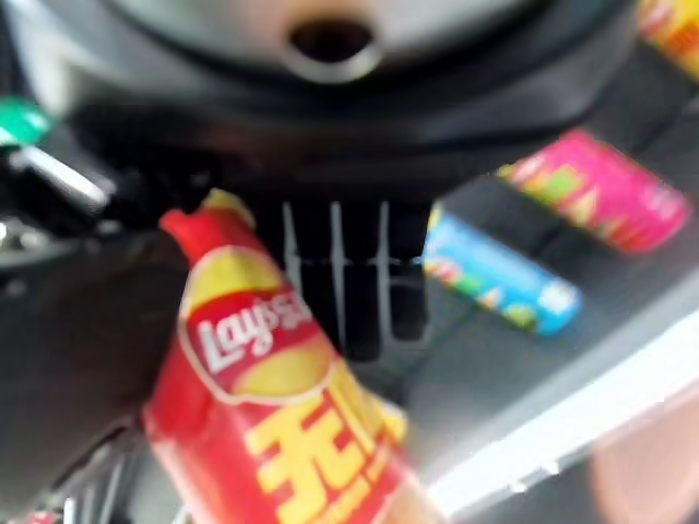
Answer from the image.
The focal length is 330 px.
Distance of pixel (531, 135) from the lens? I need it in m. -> Approximately 0.061 m
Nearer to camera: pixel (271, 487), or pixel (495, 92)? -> Pixel (495, 92)
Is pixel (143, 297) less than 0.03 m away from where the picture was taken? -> Nope
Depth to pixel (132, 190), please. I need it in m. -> Approximately 0.065 m
